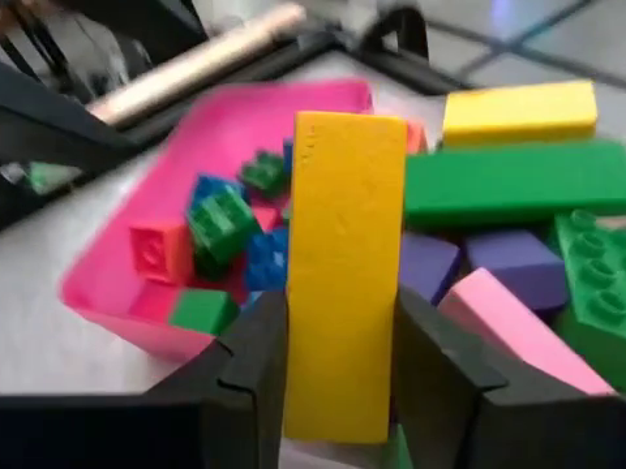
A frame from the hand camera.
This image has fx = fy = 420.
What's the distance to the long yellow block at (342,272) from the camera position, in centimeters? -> about 9.8 cm
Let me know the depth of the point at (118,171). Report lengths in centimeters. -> about 41.7 cm
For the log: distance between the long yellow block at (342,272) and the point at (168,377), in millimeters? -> about 48 mm
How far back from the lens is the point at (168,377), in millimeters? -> about 60 mm
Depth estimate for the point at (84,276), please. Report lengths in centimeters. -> about 22.1 cm
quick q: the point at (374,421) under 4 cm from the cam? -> nope
